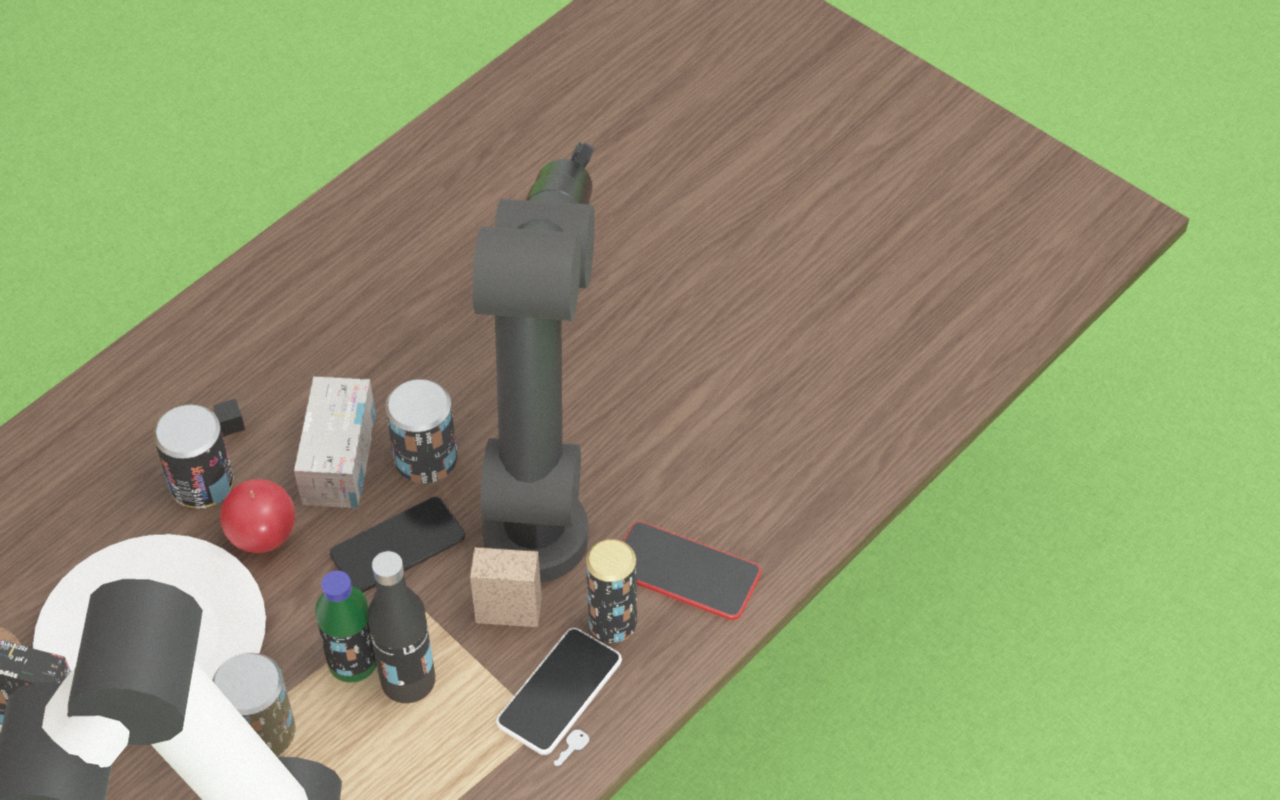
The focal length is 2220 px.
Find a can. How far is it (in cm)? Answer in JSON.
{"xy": [421, 431], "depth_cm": 248.7}
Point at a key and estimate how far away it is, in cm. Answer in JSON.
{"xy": [573, 745], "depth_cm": 236.2}
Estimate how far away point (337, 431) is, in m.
2.532
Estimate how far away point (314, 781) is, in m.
2.184
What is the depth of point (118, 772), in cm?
235.1
